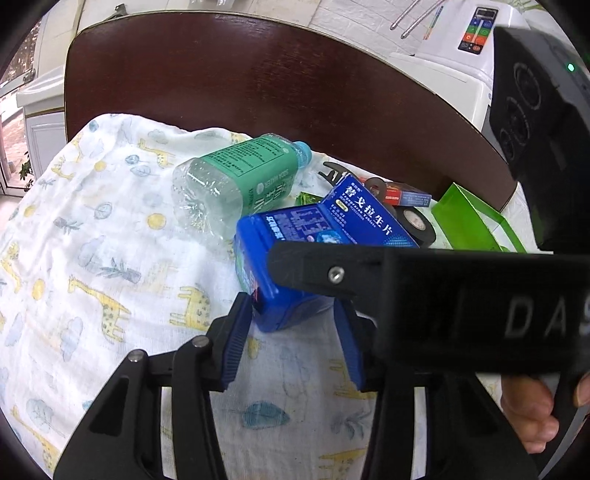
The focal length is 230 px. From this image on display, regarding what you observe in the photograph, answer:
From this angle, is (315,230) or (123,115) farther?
(123,115)

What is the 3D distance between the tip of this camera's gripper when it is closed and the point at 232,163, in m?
0.094

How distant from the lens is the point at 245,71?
0.593ft

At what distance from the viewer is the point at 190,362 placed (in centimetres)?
6.4

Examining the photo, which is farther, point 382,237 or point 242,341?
point 382,237

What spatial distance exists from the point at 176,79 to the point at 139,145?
87 mm

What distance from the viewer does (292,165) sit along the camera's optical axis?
175 millimetres

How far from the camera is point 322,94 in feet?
0.684

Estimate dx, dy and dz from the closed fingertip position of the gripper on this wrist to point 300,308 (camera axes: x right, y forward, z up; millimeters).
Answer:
(2, -23, 2)

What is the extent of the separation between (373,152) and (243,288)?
23.7cm

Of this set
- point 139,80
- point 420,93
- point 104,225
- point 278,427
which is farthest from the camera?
point 420,93

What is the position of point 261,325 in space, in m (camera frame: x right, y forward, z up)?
(-0.019, 0.120, -0.047)

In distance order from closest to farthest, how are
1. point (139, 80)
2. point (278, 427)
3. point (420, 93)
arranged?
point (278, 427)
point (139, 80)
point (420, 93)

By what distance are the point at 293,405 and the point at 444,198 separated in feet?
1.186

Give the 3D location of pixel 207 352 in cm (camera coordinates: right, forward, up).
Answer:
(-3.3, 7.2, -4.1)

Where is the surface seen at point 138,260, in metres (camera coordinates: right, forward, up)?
(-0.107, 0.126, -0.013)

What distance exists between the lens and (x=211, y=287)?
136 mm

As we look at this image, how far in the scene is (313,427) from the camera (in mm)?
95

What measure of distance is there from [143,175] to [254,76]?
5.92 inches

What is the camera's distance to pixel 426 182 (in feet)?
1.000

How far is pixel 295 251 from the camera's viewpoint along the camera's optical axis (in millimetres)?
82

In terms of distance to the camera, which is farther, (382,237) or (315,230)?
(382,237)

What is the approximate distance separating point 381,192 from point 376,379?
0.682 ft

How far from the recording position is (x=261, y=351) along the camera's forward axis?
11.8 centimetres

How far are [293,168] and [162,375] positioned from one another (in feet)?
0.544

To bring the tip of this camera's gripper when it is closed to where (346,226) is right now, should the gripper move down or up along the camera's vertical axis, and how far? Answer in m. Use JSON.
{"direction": "up", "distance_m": 0.045}

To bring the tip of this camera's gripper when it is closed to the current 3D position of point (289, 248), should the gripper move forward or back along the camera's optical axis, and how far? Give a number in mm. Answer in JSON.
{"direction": "back", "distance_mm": 45}
